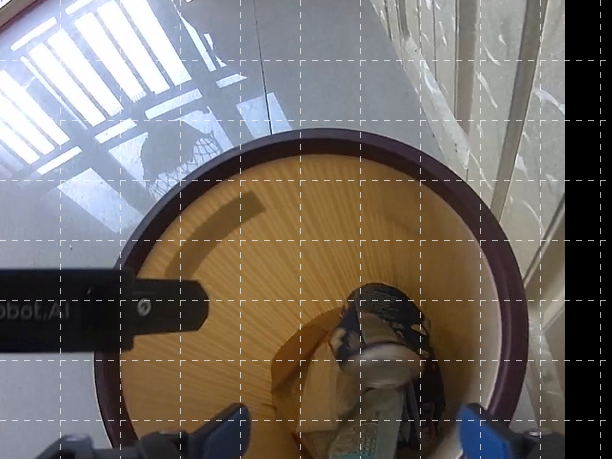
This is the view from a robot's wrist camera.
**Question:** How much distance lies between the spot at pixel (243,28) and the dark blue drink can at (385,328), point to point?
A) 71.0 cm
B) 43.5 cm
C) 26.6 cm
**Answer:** A) 71.0 cm

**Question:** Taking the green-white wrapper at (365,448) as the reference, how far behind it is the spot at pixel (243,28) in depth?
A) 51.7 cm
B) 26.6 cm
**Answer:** A) 51.7 cm

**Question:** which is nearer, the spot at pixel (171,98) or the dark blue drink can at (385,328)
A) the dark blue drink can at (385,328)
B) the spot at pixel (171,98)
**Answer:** A) the dark blue drink can at (385,328)

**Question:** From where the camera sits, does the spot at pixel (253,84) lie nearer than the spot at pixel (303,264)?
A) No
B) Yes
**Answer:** A) No

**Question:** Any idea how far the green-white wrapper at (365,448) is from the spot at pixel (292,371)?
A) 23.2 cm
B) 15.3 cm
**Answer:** B) 15.3 cm

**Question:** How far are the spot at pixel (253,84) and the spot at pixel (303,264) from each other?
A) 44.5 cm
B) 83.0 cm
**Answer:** A) 44.5 cm

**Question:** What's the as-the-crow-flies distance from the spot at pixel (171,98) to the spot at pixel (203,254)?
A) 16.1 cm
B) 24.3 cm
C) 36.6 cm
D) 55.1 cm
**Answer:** D) 55.1 cm

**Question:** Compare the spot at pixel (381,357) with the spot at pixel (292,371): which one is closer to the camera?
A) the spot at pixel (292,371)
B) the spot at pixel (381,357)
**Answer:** B) the spot at pixel (381,357)

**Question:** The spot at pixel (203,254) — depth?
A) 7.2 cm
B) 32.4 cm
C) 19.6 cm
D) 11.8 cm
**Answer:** B) 32.4 cm

